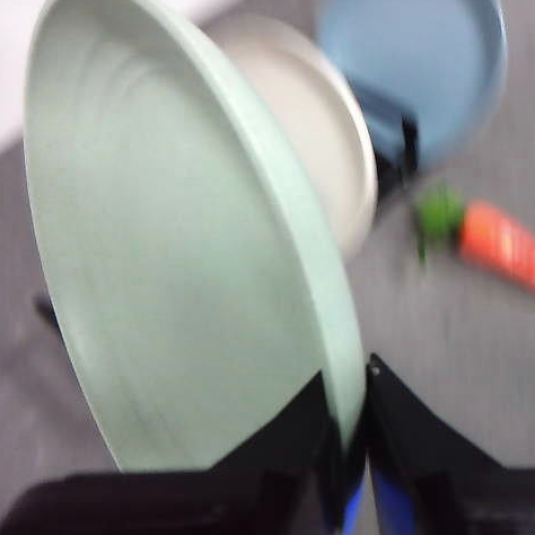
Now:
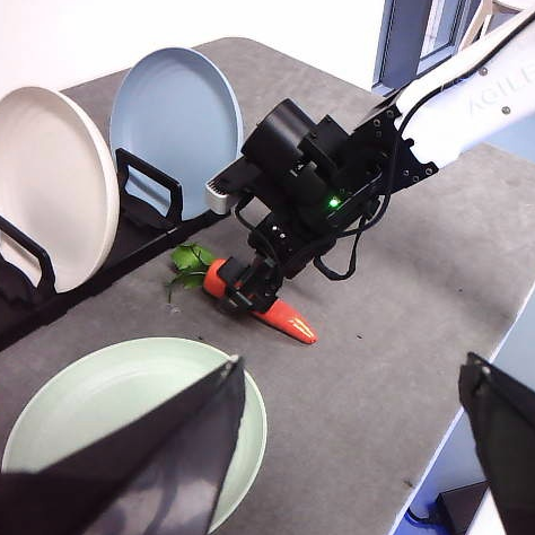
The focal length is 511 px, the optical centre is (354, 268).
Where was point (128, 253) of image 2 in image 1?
hidden
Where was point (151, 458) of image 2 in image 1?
on the gripper
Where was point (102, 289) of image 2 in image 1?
hidden
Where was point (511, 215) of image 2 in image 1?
out of view
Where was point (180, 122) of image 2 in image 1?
[402, 26]
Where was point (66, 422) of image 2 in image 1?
hidden
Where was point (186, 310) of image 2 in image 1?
[437, 281]
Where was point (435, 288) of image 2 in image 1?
out of view
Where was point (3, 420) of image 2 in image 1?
hidden
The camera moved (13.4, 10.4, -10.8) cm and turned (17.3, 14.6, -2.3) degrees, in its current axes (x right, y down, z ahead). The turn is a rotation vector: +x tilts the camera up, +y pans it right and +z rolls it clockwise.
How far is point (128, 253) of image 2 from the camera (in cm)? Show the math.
In image 1: hidden, so can't triangulate
Depth by eye ~ 56.9 cm
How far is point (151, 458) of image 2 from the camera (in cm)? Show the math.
In image 1: it moves with the camera, so can't triangulate
Depth by eye ~ 8.3 cm
